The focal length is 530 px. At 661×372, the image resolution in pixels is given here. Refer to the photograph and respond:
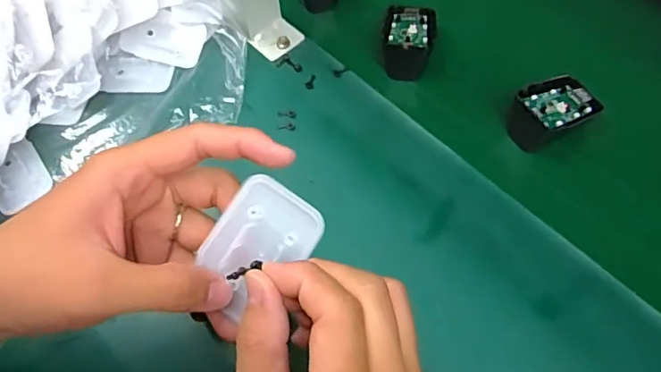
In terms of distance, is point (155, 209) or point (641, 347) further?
point (641, 347)

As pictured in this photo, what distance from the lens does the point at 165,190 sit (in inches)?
10.01

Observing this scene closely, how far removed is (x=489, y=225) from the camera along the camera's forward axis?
0.371 meters

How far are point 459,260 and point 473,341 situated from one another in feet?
0.175

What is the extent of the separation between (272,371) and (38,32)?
0.364 meters

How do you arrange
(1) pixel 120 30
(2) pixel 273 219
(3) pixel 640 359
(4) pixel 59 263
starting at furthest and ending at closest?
1. (1) pixel 120 30
2. (3) pixel 640 359
3. (2) pixel 273 219
4. (4) pixel 59 263

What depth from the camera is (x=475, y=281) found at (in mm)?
357

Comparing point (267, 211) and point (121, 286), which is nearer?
point (121, 286)

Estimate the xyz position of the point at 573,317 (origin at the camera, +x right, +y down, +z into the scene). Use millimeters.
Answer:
(159, 86, 345)

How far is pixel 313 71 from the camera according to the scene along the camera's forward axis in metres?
0.447

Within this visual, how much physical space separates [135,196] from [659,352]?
32.7 centimetres

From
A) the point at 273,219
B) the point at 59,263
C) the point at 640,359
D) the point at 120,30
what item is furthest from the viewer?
the point at 120,30

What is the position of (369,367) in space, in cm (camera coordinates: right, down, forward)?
(1.5, 6.8, 19.8)

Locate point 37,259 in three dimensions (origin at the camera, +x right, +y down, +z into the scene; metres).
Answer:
(-0.118, 0.030, 0.213)

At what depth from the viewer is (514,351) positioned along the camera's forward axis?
0.341m

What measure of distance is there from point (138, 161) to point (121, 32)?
0.265m

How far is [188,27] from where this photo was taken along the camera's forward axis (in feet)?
1.498

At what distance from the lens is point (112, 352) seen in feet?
1.171

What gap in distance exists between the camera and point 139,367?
13.96 inches

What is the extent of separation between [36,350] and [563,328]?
0.348m

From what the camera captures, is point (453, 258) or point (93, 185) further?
point (453, 258)

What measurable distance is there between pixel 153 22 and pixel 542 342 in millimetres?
394

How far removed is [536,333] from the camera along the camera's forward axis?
344 millimetres
